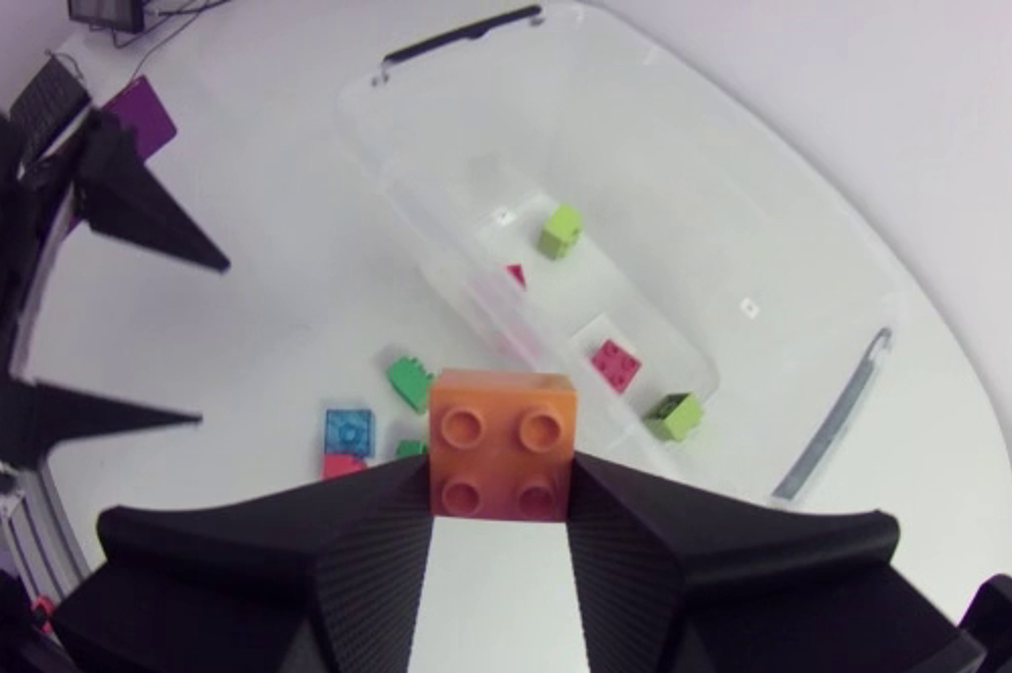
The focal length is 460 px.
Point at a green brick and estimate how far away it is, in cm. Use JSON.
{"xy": [560, 230], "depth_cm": 34.3}
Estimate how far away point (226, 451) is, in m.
0.299
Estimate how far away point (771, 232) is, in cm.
23.6
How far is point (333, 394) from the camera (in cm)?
32.1
